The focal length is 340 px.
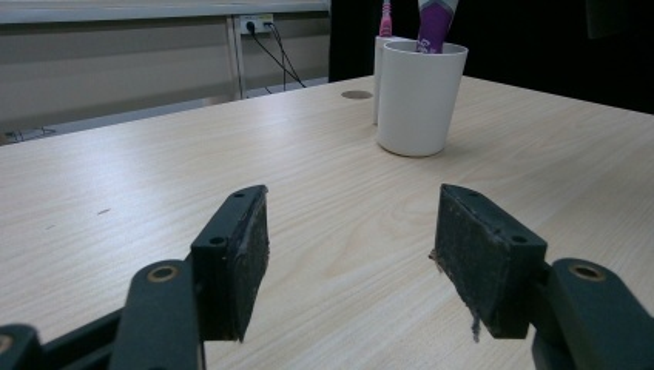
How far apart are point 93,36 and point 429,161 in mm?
1366

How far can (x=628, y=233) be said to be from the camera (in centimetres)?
22.4

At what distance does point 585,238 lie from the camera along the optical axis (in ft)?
0.722

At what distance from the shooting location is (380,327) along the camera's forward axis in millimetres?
163

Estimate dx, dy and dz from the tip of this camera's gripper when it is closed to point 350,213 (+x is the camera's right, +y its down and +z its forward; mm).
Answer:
(8, 13, 132)

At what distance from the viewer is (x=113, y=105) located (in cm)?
131.5

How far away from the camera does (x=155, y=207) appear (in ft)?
0.823

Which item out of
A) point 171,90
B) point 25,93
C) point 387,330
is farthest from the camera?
point 171,90

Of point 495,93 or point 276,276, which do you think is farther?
point 495,93

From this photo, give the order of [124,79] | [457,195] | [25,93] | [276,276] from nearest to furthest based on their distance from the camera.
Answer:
1. [457,195]
2. [276,276]
3. [25,93]
4. [124,79]

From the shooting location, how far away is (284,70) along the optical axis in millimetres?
1726

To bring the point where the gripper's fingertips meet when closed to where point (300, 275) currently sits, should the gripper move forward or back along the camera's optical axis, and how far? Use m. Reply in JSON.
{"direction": "forward", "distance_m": 0.079}

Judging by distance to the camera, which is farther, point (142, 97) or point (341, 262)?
point (142, 97)

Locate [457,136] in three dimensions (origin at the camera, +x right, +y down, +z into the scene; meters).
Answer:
(0.144, -0.054, 0.370)

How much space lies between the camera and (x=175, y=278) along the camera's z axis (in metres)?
0.065

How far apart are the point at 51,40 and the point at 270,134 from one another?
1.218 m

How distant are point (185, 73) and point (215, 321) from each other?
62.15 inches

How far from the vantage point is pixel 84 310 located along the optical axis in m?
0.171

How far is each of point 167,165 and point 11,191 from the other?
117 mm

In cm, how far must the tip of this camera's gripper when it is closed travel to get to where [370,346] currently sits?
7.9

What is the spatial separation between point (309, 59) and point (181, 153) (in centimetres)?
160.7

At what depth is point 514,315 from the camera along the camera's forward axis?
7.2 cm

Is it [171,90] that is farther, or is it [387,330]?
[171,90]

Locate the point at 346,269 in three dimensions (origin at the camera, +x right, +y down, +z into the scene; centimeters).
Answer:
(1.1, 4.9, 19.7)

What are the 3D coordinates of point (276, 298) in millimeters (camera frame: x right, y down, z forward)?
(-27, 60, 178)

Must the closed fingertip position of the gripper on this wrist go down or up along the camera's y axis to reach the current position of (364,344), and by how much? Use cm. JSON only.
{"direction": "down", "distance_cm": 6.7}

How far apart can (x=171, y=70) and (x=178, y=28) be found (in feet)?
0.549
